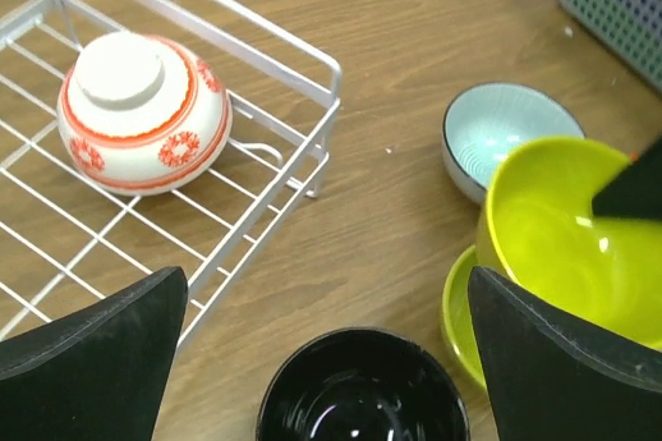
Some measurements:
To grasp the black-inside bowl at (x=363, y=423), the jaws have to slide right.
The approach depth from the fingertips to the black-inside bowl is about 17 millimeters.
